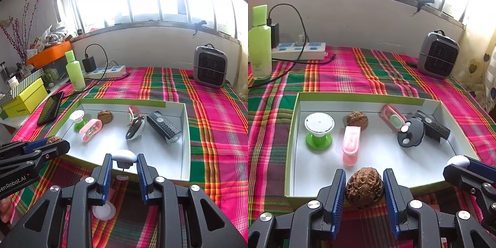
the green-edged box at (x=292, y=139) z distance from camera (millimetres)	156
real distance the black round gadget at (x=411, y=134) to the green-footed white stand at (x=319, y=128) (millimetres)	120
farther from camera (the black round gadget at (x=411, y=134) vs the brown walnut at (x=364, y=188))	black round gadget
